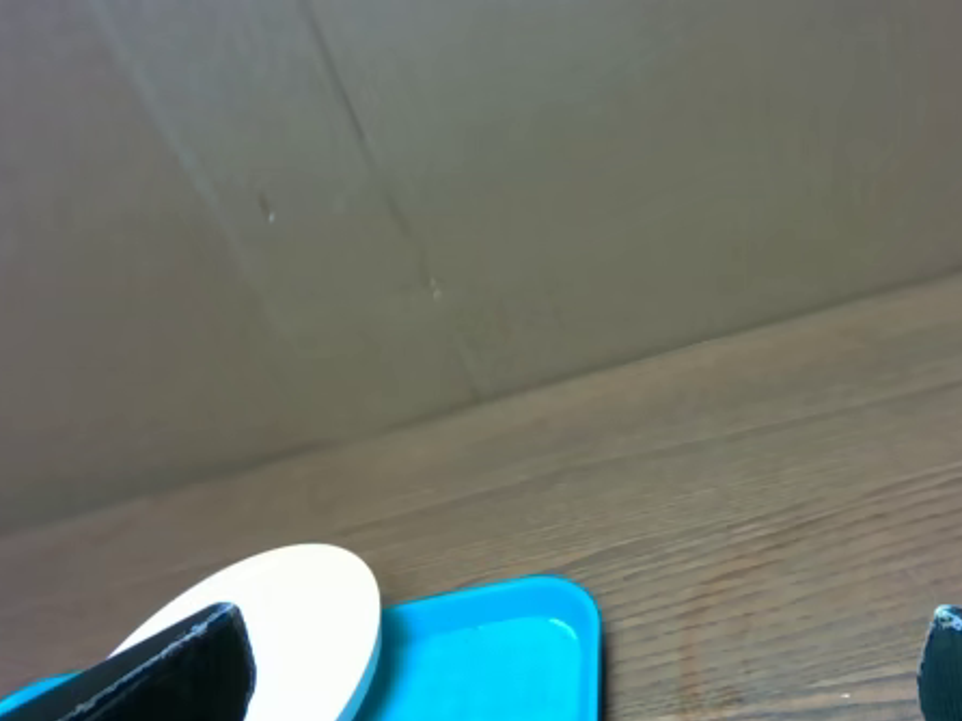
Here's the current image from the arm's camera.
how much left or right till im lined up with the white plate at [303, 590]
In cm, please. Use a full sentence. Answer: The horizontal offset in the image from the tool tip to the white plate at [303, 590] is 17.1 cm left.
What is the forward (approach-axis) distance from the jaw tips to the white plate at [303, 590] in cm? Use a full sentence. Answer: The gripper's remaining advance to be level with the white plate at [303, 590] is 25.9 cm.
